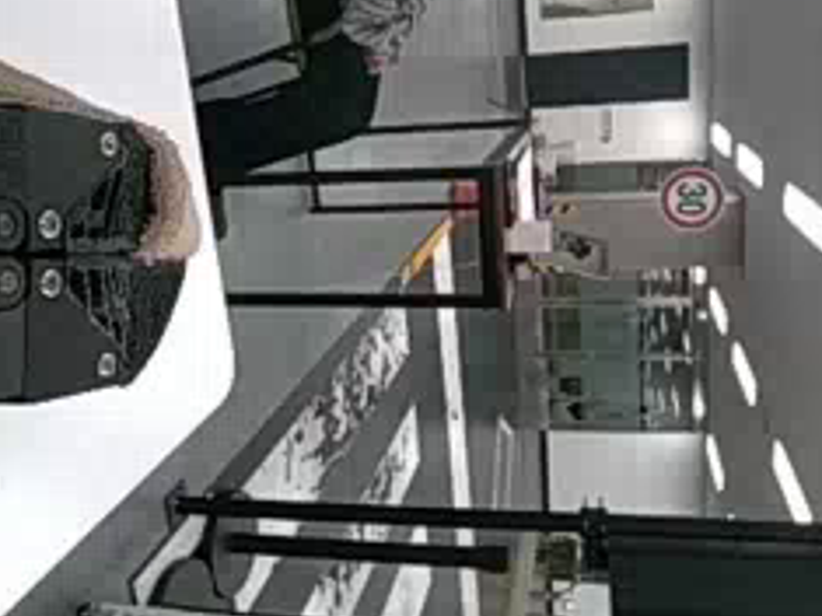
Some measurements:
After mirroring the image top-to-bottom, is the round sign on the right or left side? right
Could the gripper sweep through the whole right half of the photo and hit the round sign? yes
